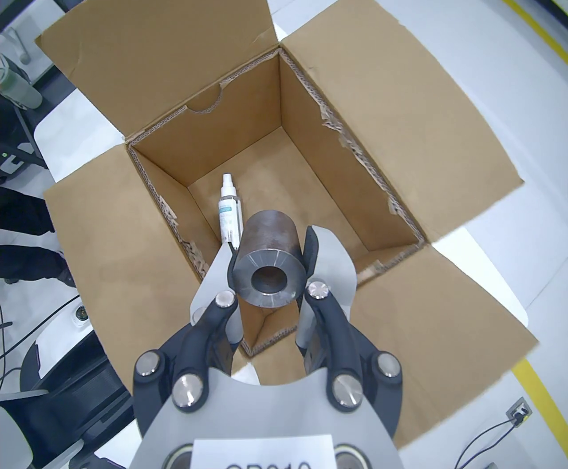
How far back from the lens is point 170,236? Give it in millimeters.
Estimated at 240 millimeters.
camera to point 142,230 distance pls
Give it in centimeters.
Point 142,230 sits about 24.0 centimeters away.
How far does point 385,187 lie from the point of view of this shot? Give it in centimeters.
It's roughly 23.8 centimeters from the lens.
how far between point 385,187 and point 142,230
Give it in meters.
Roughly 0.277 meters in a straight line.
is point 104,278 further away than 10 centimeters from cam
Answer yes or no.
Yes.
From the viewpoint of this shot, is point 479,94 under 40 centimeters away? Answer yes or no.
No.
